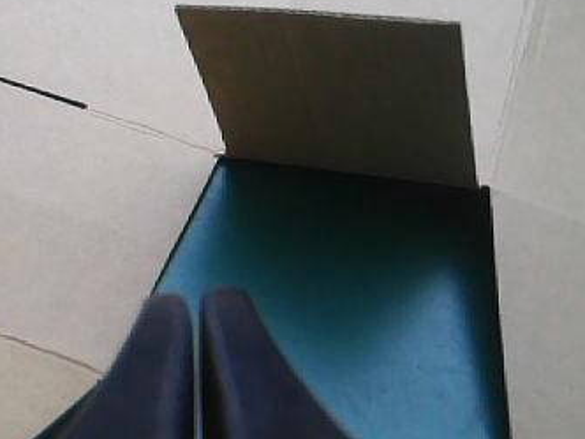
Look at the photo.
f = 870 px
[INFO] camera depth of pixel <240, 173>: 34.0 cm.
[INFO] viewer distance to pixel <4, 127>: 34.4 cm.
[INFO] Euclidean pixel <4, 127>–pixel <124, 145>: 5.0 cm.
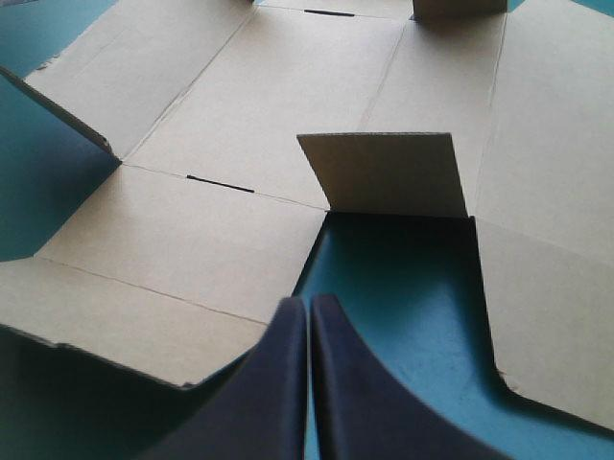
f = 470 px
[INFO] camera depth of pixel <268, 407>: 7.1 cm.
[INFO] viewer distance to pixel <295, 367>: 8.4 cm.
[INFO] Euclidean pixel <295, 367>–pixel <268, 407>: 1.4 cm.
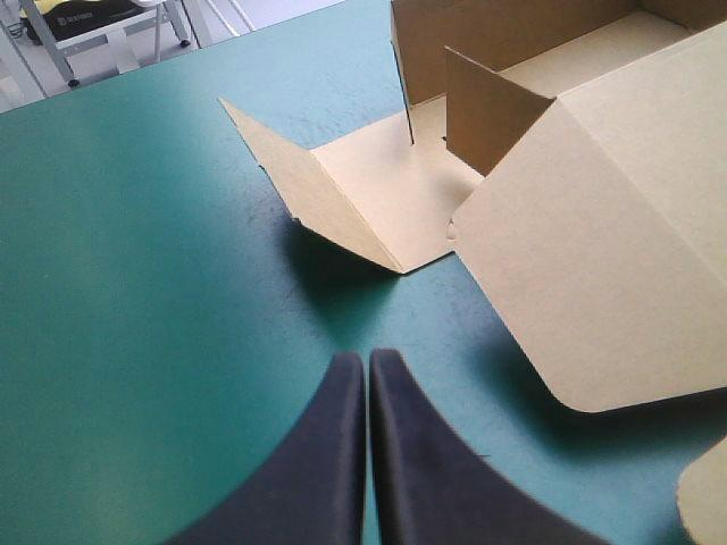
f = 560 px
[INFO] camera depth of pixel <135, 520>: 29.4 cm.
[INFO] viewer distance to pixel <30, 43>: 279.2 cm.
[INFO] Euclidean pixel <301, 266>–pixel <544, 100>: 19.6 cm.
